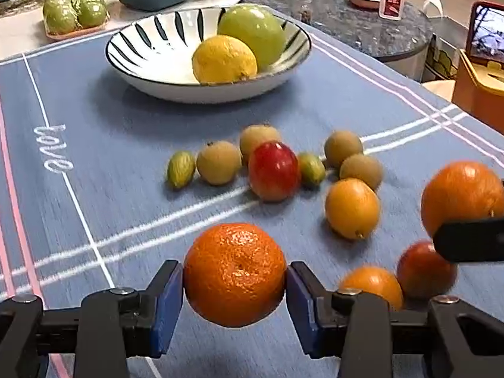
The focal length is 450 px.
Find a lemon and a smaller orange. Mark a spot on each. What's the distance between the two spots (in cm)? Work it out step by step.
Lemon: at (222, 60), depth ≈ 33.0 cm
Smaller orange: at (351, 208), depth ≈ 23.1 cm
Offset across the image ≈ 12.4 cm
Depth offset = 33.0 − 23.1 = 9.9 cm
Distance = √(offset across the image² + depth offset²) = √(12.4² + 9.9²) = 15.9 cm
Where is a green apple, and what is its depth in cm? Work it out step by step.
Location: (249, 22)
Edges: (228, 9), (281, 54)
Size in the image = √((281 − 228)² + (54 − 9)²) = 70 px
Physical size ≈ 6.0 cm
Depth = focal length × physical size / size in the image = 450 × 6.0 / 70 = 38.6 cm
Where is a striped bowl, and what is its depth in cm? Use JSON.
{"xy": [149, 52], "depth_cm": 42.0}
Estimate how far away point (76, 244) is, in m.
0.239
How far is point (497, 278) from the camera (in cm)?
21.4
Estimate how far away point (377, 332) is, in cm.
8.3
